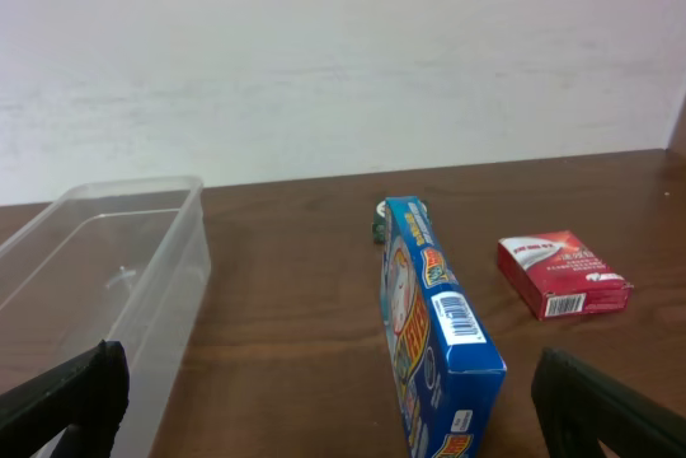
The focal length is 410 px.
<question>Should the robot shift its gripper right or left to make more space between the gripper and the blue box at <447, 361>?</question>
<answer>left</answer>
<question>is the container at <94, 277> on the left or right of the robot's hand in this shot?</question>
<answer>left</answer>
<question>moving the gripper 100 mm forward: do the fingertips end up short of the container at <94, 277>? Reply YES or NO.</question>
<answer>YES</answer>
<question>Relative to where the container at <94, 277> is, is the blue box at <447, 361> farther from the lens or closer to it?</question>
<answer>closer</answer>
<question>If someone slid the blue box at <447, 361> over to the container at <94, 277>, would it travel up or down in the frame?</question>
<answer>up</answer>
